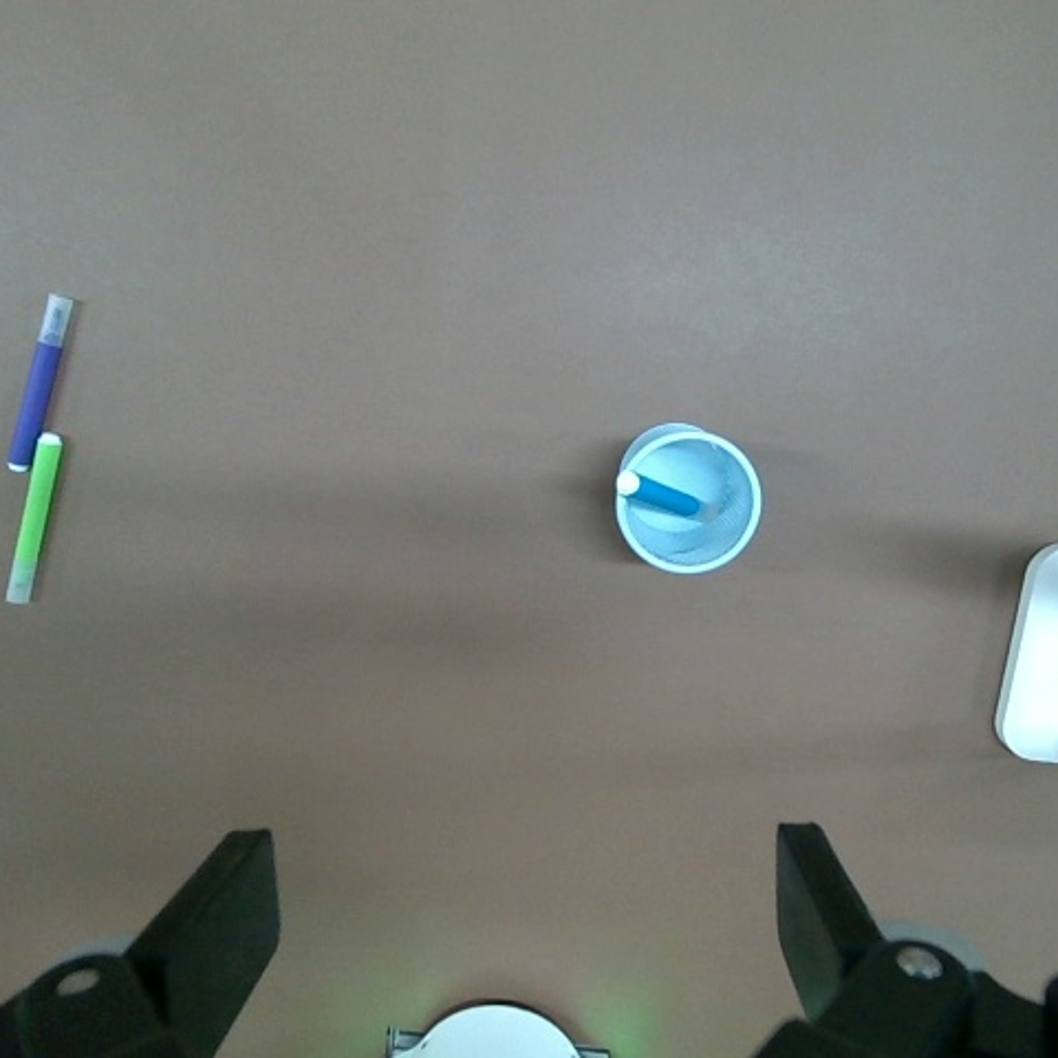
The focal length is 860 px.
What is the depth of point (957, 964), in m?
0.104
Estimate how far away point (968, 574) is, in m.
0.634
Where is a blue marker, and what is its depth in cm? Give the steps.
Location: (60, 307)
Endpoints: (18, 471), (63, 296)
Size in pixels = sqrt((63 - 18)**2 + (471 - 296)**2) = 181 px
Physical size ~ 13.1 cm
Distance from the camera = focal length * physical size / size in pixels = 860 * 13.1 / 181 = 62.2 cm
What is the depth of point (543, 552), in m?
0.636
